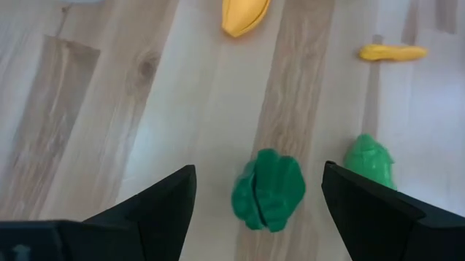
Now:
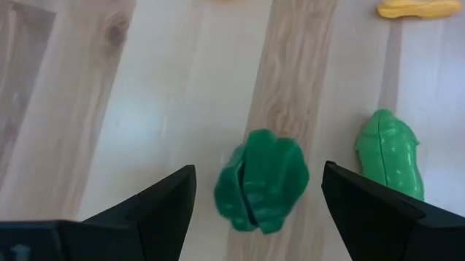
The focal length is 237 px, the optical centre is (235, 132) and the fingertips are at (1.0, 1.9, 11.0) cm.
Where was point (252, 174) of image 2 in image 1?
[261, 183]
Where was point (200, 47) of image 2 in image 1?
[217, 80]
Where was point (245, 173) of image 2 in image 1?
[257, 182]
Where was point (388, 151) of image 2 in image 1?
[369, 168]
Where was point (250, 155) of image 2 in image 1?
[260, 169]
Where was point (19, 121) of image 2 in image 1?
[66, 138]
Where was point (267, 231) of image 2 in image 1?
[273, 230]
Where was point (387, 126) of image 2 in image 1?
[368, 148]
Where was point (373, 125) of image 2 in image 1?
[357, 147]
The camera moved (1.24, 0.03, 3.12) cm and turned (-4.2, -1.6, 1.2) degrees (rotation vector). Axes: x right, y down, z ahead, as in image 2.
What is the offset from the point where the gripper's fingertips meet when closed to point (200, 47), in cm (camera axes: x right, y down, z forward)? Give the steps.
Same point in image 1: (217, 80)
Lens distortion: small
Without the rotation = (217, 80) rotated by (4.2, 1.6, -1.2) degrees = (222, 62)
Disparity in x = 222 - 200 = 22 px
Pixels from centre = 222 - 235 = -13 px
Depth = (focal length * move right - pixels from centre * move ahead) / disparity = (237 * 1.24 - (-13) * 3.12) / 22 = (293.88 - (-40.56)) / 22 = 334.44 / 22 = 15.2 cm
Right of the camera = (x - centre x) * depth / focal length = (200 - 235) * 15.2 / 237 = -2.2 cm
Down from the camera = (y - centre y) * depth / focal length = (47 - 132) * 15.2 / 237 = -5.5 cm
Offset = (right, down, depth) - fingertips = (-2.2, -5.5, 15.2) - (1.0, 1.9, 11.0) = (-3.2, -7.4, 4.2) cm
Between the fingers? no
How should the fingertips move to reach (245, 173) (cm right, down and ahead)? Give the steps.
Same point in image 1: (257, 182)
Lens distortion: small
Without the rotation = (257, 182) rotated by (4.2, 1.6, -1.2) degrees = (264, 164)
Disparity in x = 264 - 245 = 19 px
Pixels from centre = 264 - 235 = 29 px
Depth = (focal length * move right - pixels from centre * move ahead) / disparity = (237 * 1.24 - 29 * 3.12) / 19 = (293.88 - 90.48) / 19 = 203.4 / 19 = 10.7 cm
Right of the camera = (x - centre x) * depth / focal length = (245 - 235) * 10.7 / 237 = 0.5 cm
Down from the camera = (y - centre y) * depth / focal length = (173 - 132) * 10.7 / 237 = 1.9 cm
Offset = (right, down, depth) - fingertips = (0.5, 1.9, 10.7) - (1.0, 1.9, 11.0) = (-0.5, 0.0, -0.3) cm
Between the fingers? yes
